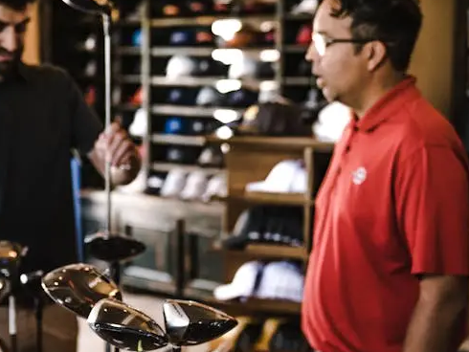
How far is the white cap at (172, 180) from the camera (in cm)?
689.1
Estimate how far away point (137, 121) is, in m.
7.312
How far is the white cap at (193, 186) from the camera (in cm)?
673.4
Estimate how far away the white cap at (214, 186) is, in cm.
664.5
